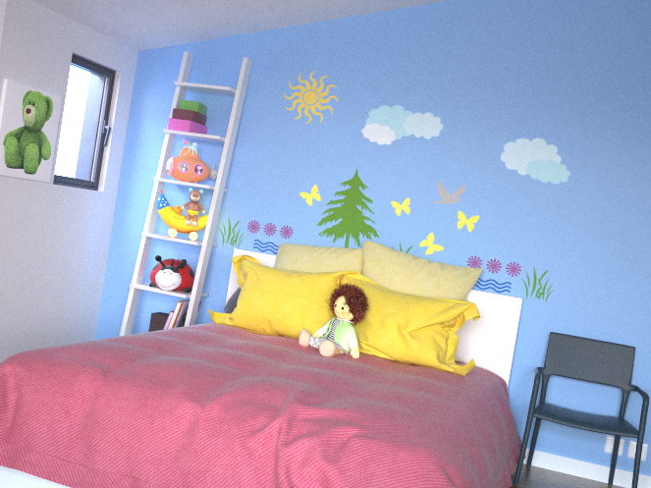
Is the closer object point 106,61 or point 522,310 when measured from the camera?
point 522,310

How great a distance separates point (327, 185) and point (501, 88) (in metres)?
1.02

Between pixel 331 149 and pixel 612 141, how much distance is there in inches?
55.5

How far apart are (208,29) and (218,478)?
292cm

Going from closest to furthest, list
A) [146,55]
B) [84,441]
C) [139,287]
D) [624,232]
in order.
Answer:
[84,441], [624,232], [139,287], [146,55]

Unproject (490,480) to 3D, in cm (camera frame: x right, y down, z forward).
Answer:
(56, 81, 300)

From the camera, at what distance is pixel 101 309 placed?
5.06 m

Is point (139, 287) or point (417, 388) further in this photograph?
point (139, 287)

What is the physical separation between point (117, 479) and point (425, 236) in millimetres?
2401

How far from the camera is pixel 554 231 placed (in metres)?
4.35

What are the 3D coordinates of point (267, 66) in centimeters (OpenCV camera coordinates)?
(-32, -98, 480)

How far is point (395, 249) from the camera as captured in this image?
4.37 meters

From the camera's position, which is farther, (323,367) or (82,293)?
(82,293)

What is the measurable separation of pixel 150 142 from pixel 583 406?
274 cm

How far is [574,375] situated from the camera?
4.22 m

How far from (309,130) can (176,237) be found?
940 mm

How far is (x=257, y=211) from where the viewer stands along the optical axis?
479 cm

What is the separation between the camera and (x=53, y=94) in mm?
4287

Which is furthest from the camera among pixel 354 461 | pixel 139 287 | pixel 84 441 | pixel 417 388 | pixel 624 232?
pixel 139 287

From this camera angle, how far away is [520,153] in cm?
440

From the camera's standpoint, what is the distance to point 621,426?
12.8ft

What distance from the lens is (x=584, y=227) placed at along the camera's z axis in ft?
14.1

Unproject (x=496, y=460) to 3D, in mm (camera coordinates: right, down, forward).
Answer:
(632, 801, 3260)
